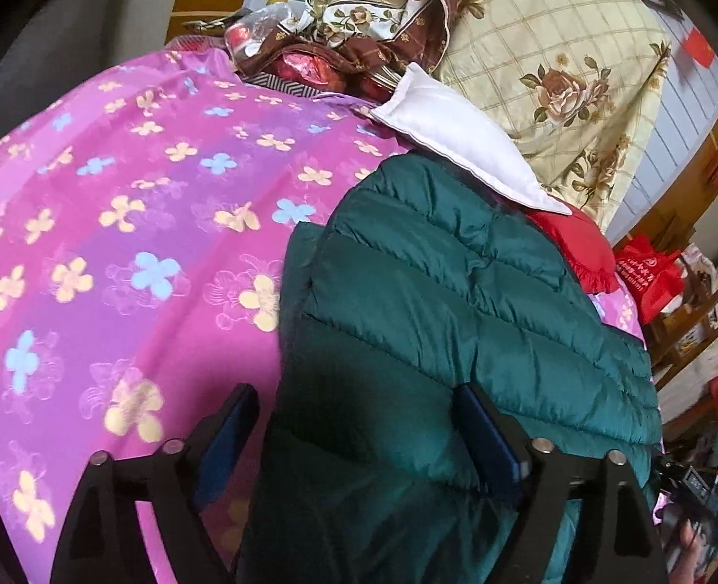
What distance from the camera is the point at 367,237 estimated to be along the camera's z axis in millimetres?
136

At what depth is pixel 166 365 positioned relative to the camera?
0.438 ft

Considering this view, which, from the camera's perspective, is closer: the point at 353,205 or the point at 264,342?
the point at 353,205

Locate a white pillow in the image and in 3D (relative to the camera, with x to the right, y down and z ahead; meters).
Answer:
[459,131], at (0.185, -0.302, 0.462)

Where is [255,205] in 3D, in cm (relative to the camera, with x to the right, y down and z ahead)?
(-8.9, -7.6, 23.4)

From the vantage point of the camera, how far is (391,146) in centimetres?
42.3

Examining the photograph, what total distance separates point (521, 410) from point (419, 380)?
0.055 meters

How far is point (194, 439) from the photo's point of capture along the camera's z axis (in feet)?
0.217

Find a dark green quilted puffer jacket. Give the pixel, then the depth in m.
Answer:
[444,292], 0.128 m

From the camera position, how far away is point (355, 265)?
123mm

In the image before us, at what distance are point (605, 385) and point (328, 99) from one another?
0.641 meters

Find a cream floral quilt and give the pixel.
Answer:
[557, 65]

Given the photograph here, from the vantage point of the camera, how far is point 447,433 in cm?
9.4

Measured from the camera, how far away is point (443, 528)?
0.073 metres

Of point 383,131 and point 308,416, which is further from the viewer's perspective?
point 383,131

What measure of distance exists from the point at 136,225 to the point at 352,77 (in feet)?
2.063

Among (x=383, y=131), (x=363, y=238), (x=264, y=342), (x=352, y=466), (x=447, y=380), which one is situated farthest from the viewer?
(x=383, y=131)

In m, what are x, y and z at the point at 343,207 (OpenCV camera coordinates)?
(-0.008, -0.044, 0.146)

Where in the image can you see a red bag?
[648, 278]

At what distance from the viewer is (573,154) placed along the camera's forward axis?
0.654 metres

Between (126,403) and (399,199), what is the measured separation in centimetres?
18.5
